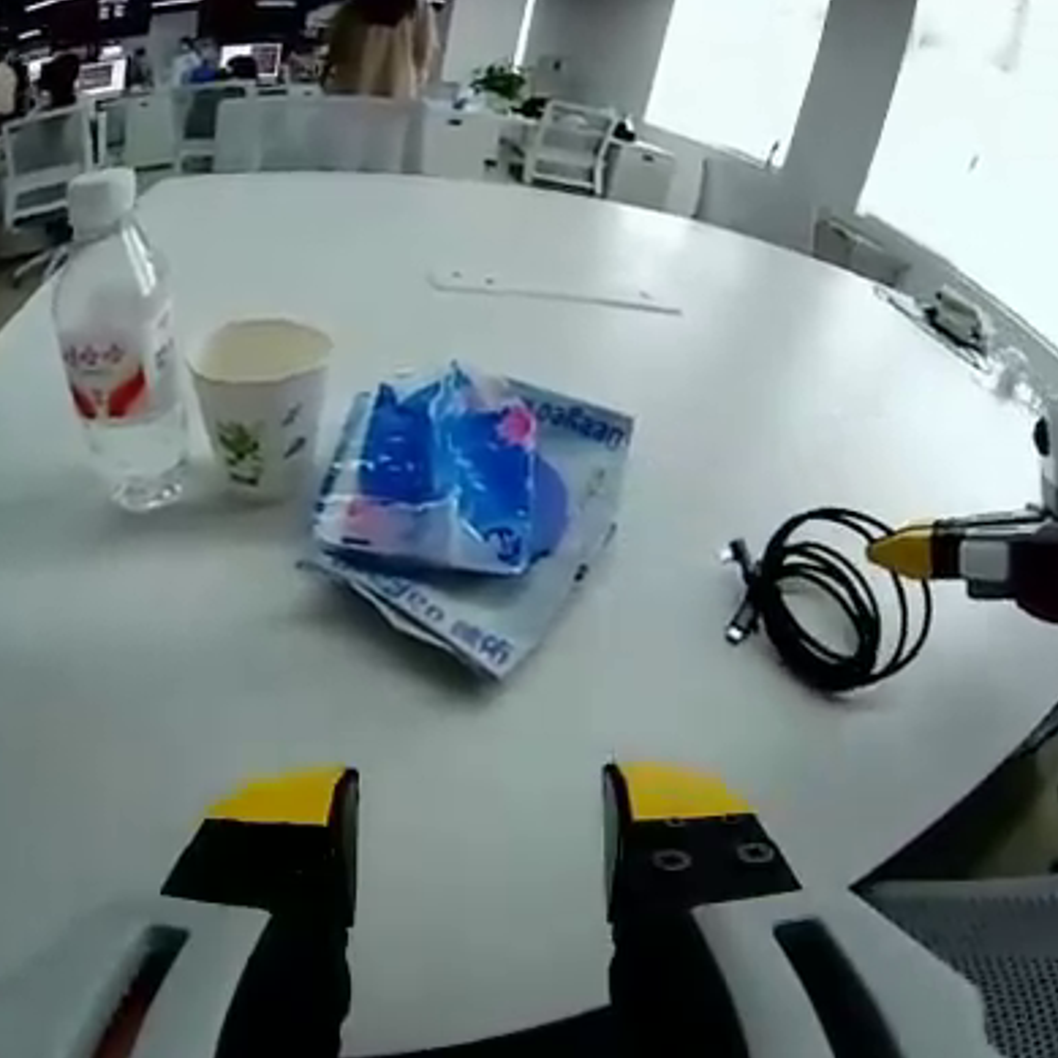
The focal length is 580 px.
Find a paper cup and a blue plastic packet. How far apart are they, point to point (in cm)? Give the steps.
Paper cup: pixel (267, 428), depth ≈ 25.7 cm
Blue plastic packet: pixel (431, 482), depth ≈ 26.7 cm
Gap across the image ≈ 8.2 cm
Depth gap = 26.7 − 25.7 = 1.0 cm
Distance = √(gap across the image² + depth gap²) = √(8.2² + 1.0²) = 8.3 cm
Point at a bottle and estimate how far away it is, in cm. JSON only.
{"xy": [112, 292], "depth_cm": 19.4}
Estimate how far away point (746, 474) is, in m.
0.393
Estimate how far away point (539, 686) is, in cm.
24.4
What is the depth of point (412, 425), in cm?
30.5
